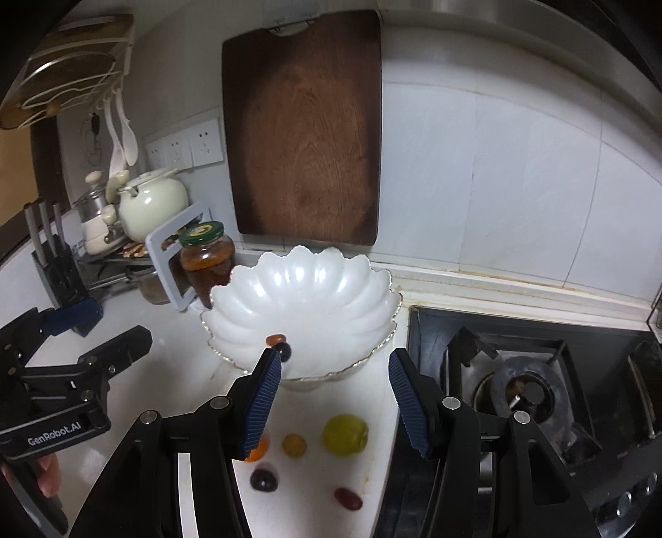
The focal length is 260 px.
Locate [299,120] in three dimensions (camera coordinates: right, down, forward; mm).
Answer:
(-53, -248, 327)

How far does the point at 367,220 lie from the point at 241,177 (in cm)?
23.7

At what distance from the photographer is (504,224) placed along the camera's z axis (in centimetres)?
35.6

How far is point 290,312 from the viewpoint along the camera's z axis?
422mm

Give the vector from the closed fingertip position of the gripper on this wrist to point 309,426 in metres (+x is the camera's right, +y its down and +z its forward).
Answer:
(-0.030, 0.129, 0.135)

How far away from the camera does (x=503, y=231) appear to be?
1.190ft

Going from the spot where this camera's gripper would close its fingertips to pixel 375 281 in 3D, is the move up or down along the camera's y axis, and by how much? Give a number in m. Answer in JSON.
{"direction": "up", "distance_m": 0.042}

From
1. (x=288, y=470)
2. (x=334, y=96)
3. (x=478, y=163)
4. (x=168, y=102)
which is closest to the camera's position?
(x=288, y=470)

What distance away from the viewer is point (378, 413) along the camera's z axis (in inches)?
10.84

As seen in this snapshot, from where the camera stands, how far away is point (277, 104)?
31.8cm

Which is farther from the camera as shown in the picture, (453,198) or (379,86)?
(453,198)

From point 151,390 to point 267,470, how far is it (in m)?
0.229

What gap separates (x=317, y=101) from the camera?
0.303 metres

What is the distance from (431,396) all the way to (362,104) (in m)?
0.360

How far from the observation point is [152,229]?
389mm

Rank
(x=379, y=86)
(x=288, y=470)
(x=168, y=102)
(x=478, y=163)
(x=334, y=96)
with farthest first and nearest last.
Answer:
(x=168, y=102)
(x=478, y=163)
(x=334, y=96)
(x=379, y=86)
(x=288, y=470)

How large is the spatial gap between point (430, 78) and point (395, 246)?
29.6 cm

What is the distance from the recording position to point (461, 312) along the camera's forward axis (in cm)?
40.2

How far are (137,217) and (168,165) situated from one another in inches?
6.86

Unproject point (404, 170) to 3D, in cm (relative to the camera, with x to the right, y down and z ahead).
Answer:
(10.9, -17.8, 36.0)

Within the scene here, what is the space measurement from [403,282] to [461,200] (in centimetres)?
18.2

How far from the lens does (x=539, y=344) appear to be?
0.880ft

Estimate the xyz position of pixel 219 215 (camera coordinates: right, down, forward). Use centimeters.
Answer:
(-25.2, -15.1, 50.5)

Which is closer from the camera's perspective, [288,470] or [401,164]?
[288,470]

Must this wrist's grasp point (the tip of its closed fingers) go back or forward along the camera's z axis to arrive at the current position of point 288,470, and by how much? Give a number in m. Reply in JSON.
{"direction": "forward", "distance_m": 0.089}

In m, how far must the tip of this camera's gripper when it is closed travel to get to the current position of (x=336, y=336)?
0.248
